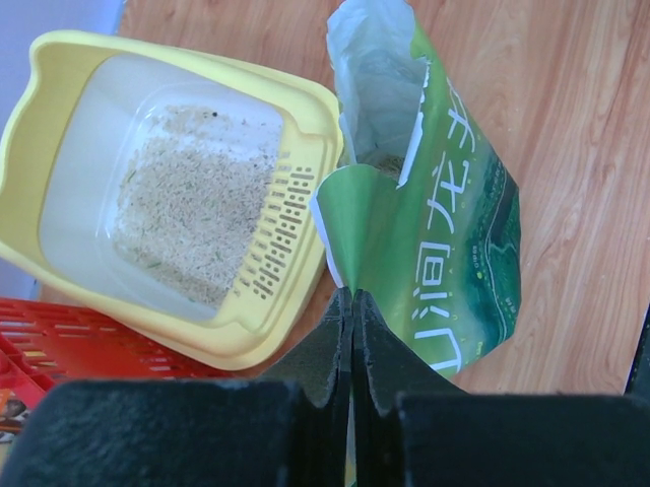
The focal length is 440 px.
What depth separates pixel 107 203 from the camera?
0.594m

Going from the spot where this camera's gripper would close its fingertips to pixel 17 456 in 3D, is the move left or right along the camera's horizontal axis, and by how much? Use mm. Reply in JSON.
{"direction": "left", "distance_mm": 31}

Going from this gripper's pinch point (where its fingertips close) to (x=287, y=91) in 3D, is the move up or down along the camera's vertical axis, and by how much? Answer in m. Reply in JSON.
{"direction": "up", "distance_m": 0.153}

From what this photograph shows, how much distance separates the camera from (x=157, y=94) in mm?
576

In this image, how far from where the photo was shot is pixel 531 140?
398 mm

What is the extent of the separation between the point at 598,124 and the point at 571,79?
0.165ft

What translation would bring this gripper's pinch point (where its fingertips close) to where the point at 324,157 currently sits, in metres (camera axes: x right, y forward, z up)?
(-0.010, 0.232, 0.093)

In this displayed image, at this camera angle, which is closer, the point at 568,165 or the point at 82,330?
the point at 568,165

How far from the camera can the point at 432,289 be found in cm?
22.5

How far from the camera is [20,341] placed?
1.136 feet

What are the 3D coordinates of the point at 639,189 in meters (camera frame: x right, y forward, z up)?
(0.271, 0.357, 0.047)

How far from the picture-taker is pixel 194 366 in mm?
451

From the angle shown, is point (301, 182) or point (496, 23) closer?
point (301, 182)

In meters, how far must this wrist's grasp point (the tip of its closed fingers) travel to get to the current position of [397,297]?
0.049

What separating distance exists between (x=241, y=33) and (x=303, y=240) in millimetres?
323

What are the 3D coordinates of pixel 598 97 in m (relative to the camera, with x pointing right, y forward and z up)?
(0.248, 0.379, 0.132)

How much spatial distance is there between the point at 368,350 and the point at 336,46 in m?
0.150

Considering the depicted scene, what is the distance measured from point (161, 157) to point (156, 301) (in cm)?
18.5

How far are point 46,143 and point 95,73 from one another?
0.097m

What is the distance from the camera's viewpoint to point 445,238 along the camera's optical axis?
0.755ft

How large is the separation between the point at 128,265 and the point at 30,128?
0.605ft

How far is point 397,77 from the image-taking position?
7.84 inches

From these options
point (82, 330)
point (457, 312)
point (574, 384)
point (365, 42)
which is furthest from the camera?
point (82, 330)

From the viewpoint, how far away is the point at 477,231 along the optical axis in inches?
10.53

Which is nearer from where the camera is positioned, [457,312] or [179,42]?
[457,312]

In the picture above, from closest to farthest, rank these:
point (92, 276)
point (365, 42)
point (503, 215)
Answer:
point (365, 42) < point (503, 215) < point (92, 276)

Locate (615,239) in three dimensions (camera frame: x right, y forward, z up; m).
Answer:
(0.252, 0.360, 0.003)
